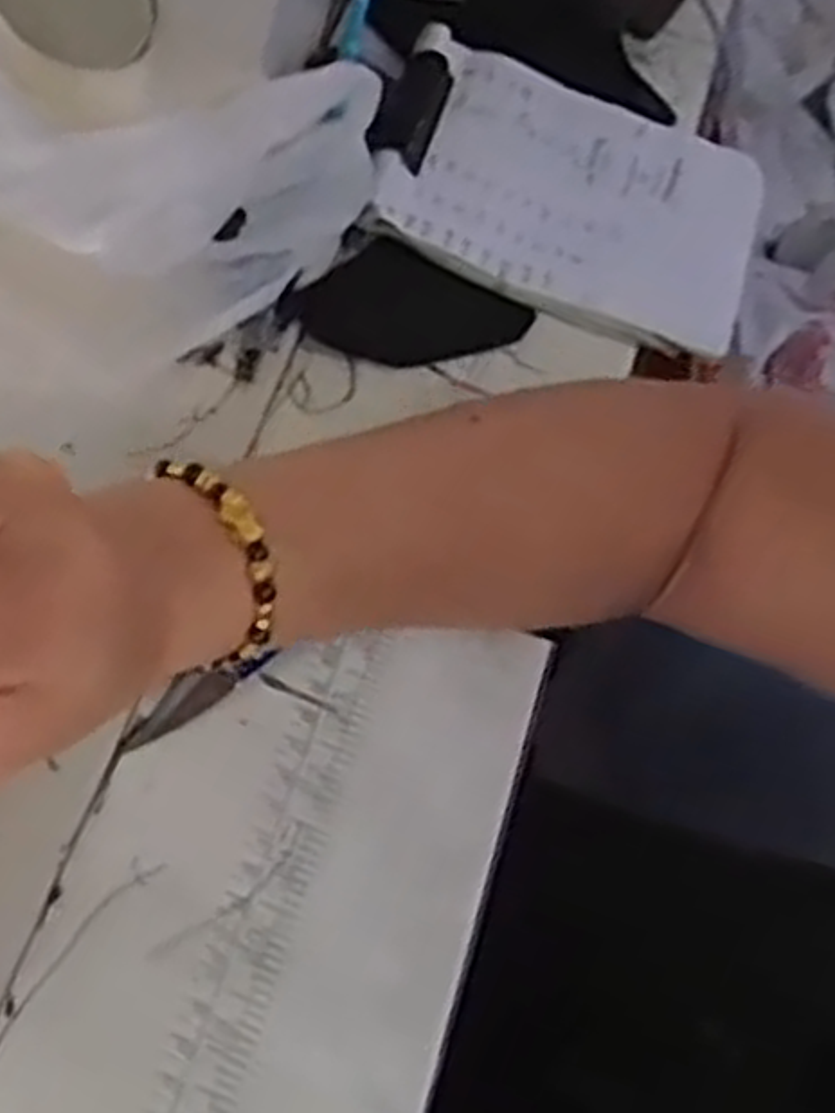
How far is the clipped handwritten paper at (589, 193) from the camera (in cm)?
52.3
